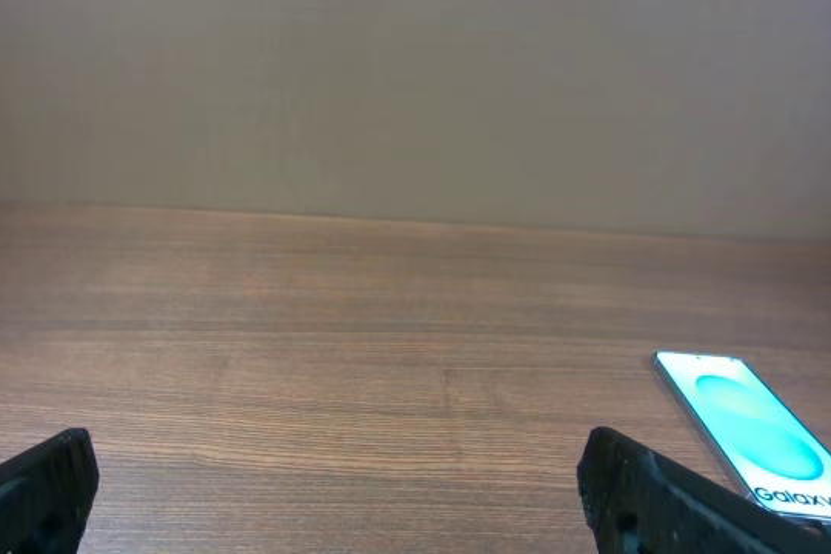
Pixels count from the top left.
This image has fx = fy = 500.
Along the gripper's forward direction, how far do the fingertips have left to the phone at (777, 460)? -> 15.9 centimeters
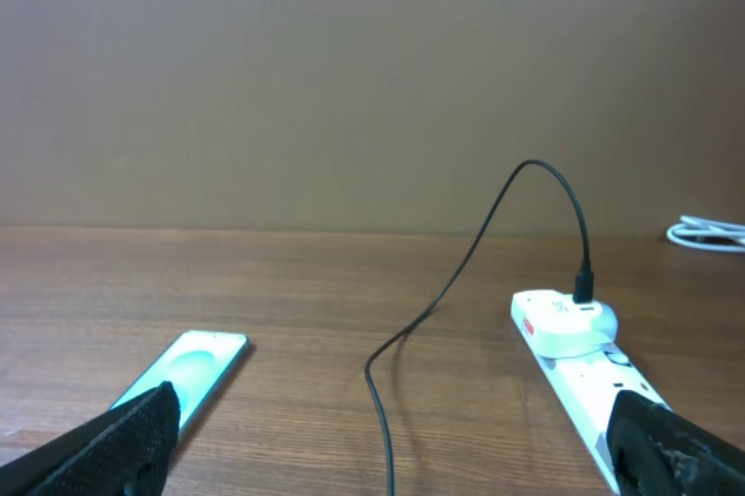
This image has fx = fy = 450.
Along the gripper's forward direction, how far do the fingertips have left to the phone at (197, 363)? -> 23.3 centimeters
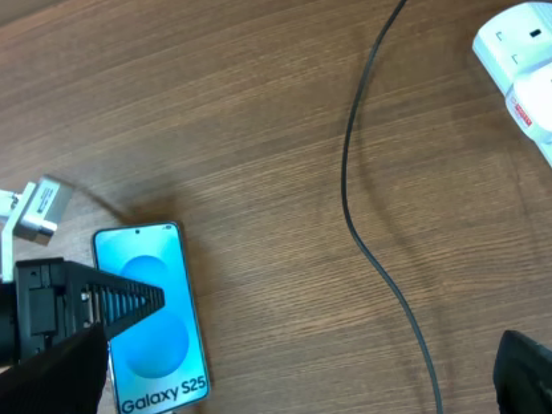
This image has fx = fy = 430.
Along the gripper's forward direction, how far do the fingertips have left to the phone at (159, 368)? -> 17.0 centimeters
